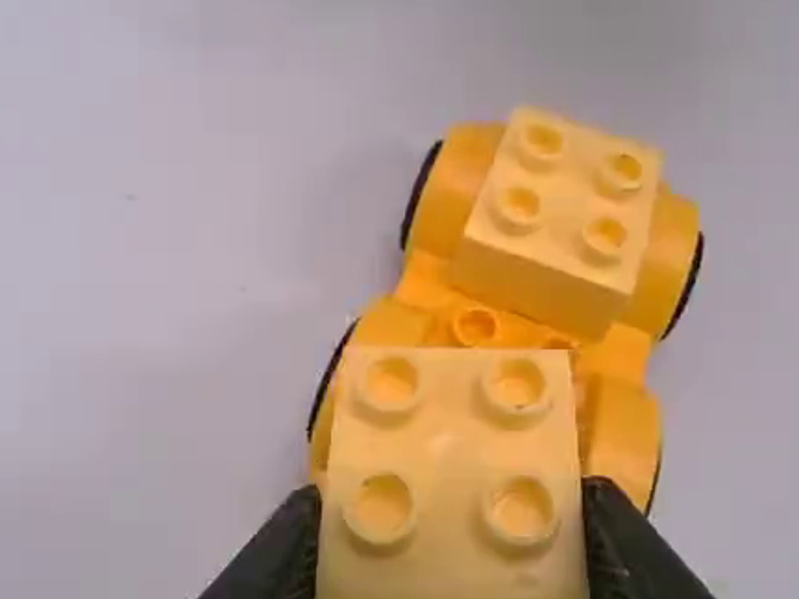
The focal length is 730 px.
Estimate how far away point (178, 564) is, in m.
0.13
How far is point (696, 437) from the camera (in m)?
0.16
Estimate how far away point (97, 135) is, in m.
0.18
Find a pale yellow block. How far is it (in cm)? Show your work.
Position in the image: (454, 559)
Opposite edges: (322, 522), (579, 522)
Apparent size = 579 - 322 = 257 px
Actual size: about 3.1 cm
Depth = focal length * actual size / apparent size = 730 * 3.1 / 257 = 8.8 cm
